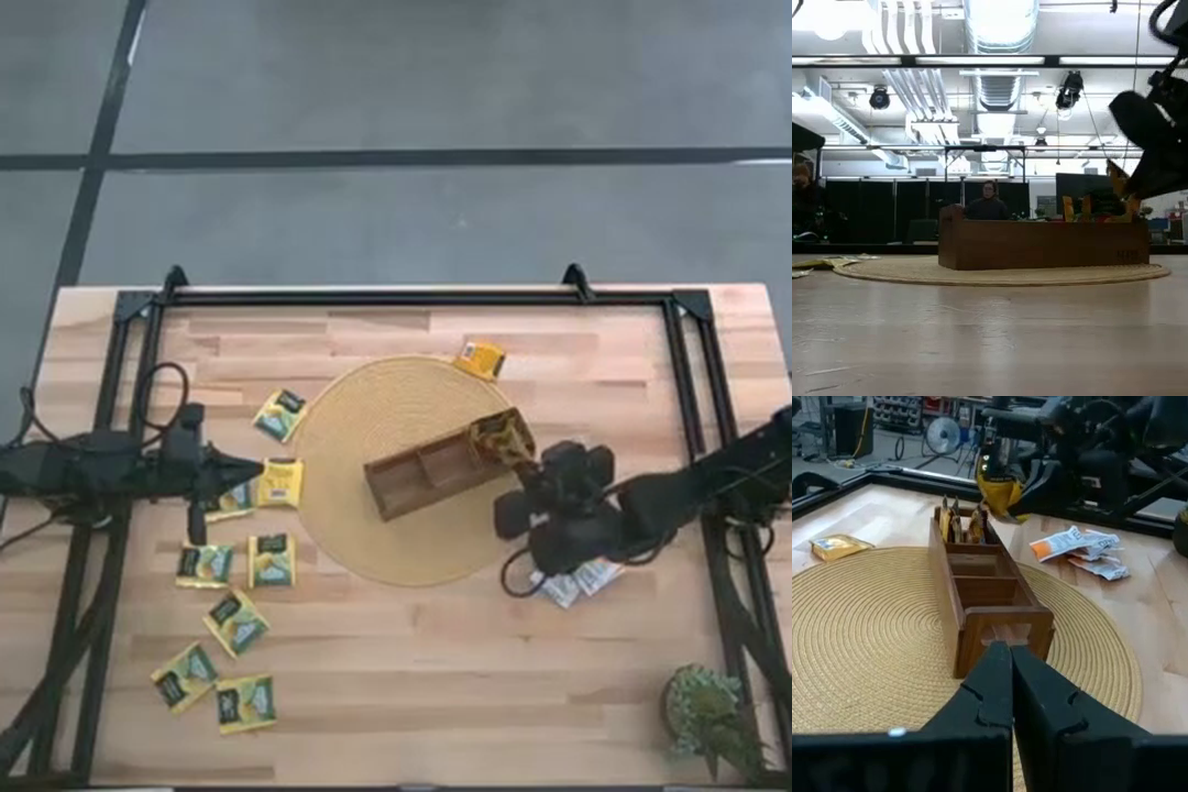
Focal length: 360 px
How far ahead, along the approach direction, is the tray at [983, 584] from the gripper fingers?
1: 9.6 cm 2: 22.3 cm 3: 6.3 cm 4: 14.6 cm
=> 2: 22.3 cm
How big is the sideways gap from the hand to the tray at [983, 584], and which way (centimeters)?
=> 0.8 cm left
